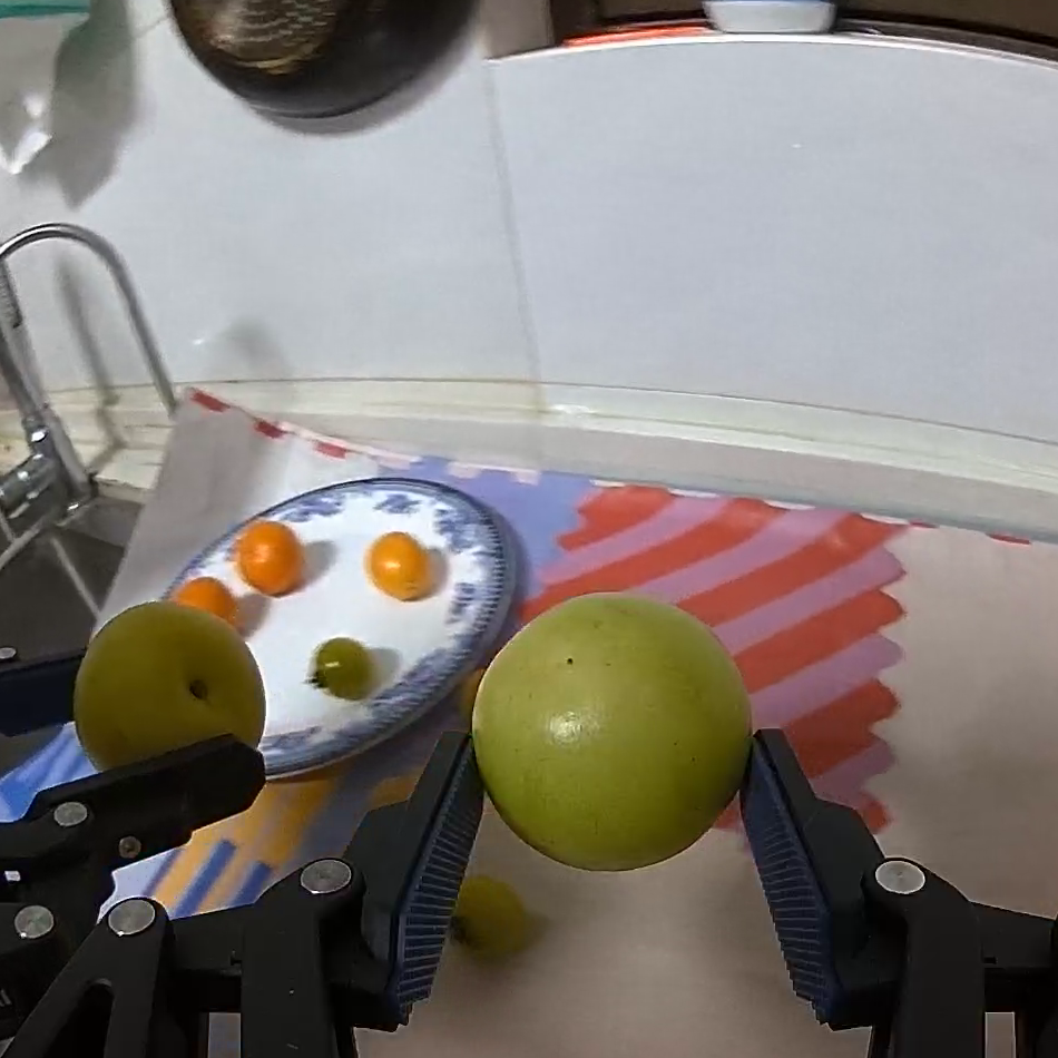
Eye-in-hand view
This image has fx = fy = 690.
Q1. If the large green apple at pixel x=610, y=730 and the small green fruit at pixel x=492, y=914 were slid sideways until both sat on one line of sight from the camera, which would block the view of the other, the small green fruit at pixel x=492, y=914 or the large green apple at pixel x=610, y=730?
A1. the large green apple

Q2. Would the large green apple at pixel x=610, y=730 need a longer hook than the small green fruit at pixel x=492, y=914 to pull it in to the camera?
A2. no

